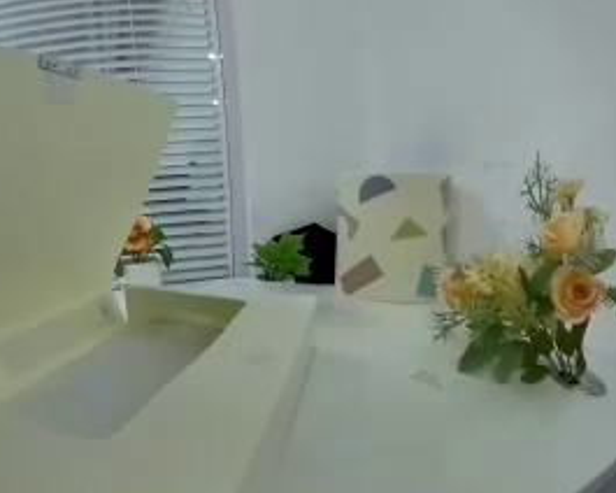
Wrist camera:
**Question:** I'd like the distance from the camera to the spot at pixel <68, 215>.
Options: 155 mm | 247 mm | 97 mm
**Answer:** 247 mm

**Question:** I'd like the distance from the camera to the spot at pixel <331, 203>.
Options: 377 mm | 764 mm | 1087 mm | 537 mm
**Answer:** 764 mm

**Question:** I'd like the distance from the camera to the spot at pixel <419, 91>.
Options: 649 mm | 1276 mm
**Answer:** 649 mm

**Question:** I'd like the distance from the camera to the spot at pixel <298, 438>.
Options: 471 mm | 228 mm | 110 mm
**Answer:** 228 mm

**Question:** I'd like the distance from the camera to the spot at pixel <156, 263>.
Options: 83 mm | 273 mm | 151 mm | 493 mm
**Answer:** 493 mm

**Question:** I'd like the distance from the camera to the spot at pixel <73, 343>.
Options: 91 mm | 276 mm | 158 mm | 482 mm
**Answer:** 276 mm

